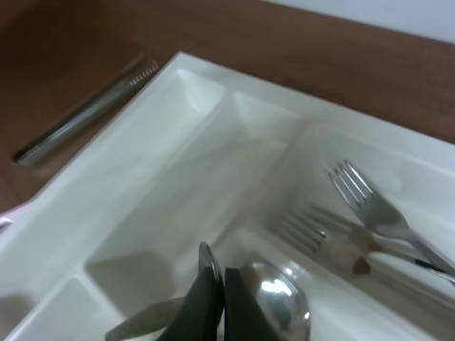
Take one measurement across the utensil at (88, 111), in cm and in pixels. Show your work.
Physical size ≈ 22.3 cm
Edge pixels: (21, 165), (153, 60)
Size in the image = √((153 − 21)² + (165 − 60)²) = 169 px
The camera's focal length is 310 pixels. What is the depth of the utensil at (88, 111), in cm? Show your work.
Depth = focal length × physical size / size in the image = 310 × 22.3 / 169 = 40.9 cm
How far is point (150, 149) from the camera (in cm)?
33.4
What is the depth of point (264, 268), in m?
0.217
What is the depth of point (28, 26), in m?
0.639
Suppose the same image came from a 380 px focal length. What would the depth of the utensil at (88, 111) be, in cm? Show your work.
Depth = focal length × physical size / size in the image = 380 × 22.3 / 169 = 50.1 cm
